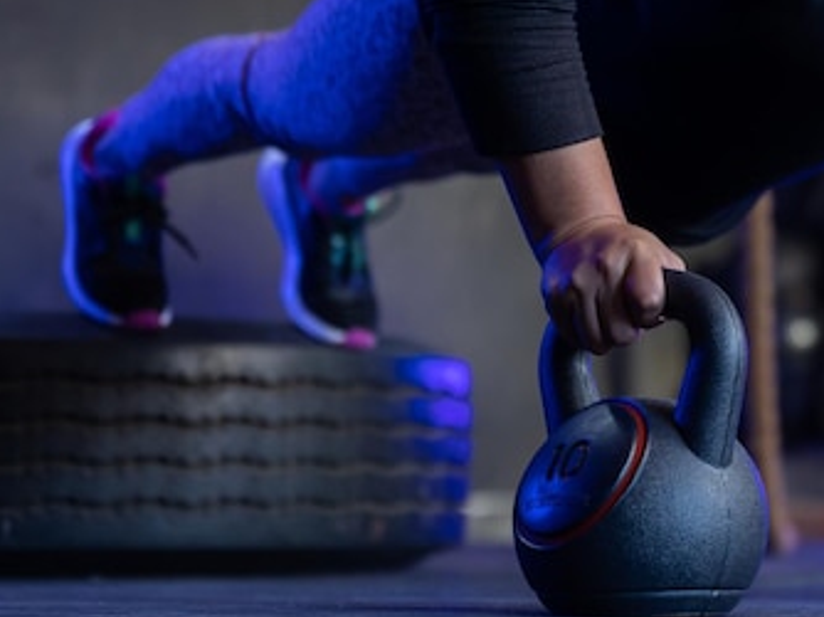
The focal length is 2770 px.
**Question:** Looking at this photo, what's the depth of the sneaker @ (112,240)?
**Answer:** Roughly 3.0 m.

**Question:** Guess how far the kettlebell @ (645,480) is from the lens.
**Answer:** Roughly 2.0 m.

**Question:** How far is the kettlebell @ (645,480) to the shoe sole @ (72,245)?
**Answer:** Roughly 1.2 m.

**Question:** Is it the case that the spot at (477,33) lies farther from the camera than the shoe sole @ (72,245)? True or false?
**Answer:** False.

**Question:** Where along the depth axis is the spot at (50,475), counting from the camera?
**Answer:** Roughly 2.8 m.

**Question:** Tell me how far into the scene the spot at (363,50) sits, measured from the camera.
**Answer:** Roughly 2.4 m.

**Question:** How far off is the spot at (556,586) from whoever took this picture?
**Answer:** Roughly 2.0 m.

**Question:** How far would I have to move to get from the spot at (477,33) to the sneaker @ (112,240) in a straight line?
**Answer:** Roughly 1.1 m.

